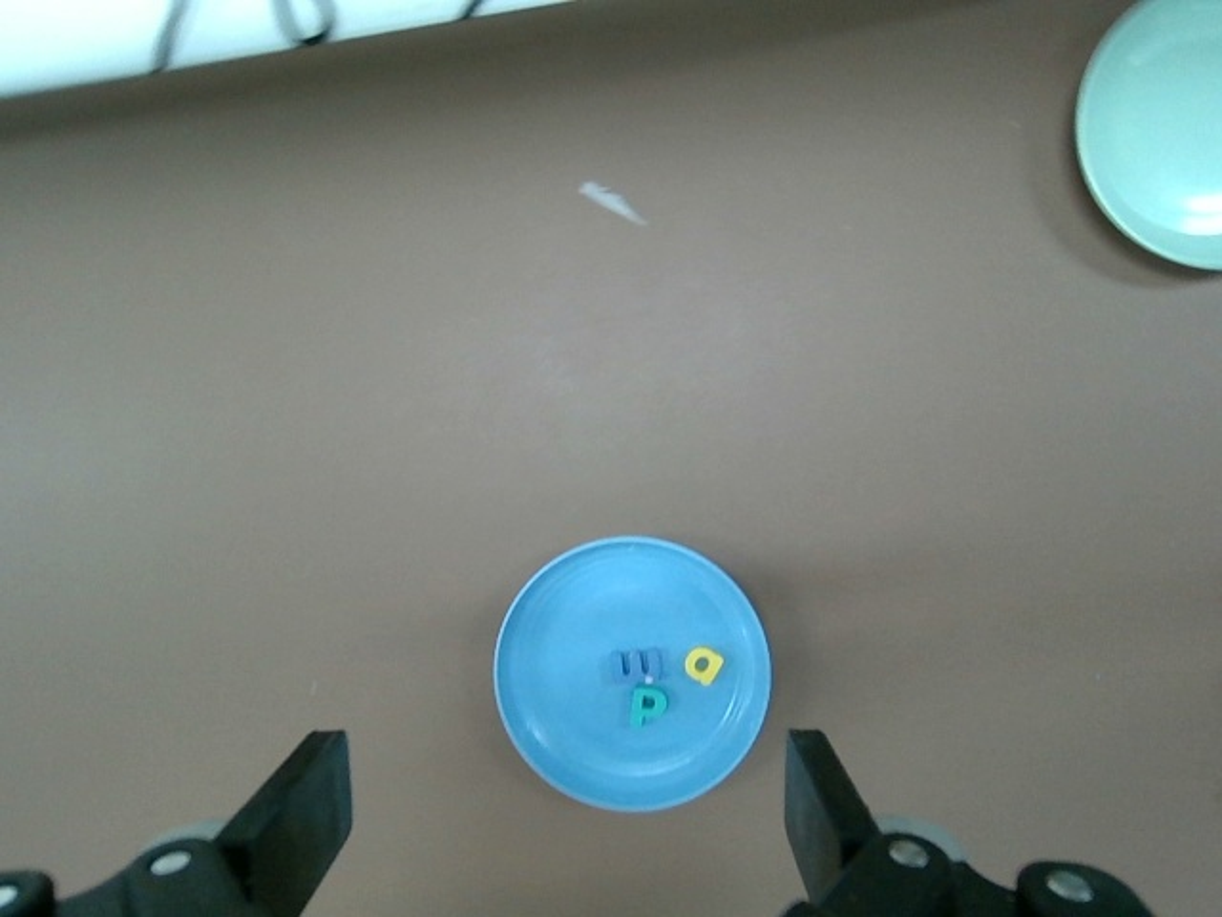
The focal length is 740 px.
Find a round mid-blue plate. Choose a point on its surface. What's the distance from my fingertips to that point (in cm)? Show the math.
Where the fingertips would meet: pixel (570, 746), depth ≈ 16.4 cm
Round mid-blue plate: pixel (634, 667), depth ≈ 54.0 cm
Forward = object depth − fingertip depth = 54.0 − 16.4 = 37.6 cm
Right of the fingertips ≈ 2.3 cm
Down from the fingertips ≈ 8.4 cm
Distance = √(forward² + right² + down²) = √(37.6² + 2.3² + 8.4²) = 38.6 cm
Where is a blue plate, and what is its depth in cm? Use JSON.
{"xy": [1148, 125], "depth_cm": 51.1}
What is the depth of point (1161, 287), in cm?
52.3
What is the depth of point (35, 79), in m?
0.514
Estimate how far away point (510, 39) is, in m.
0.543
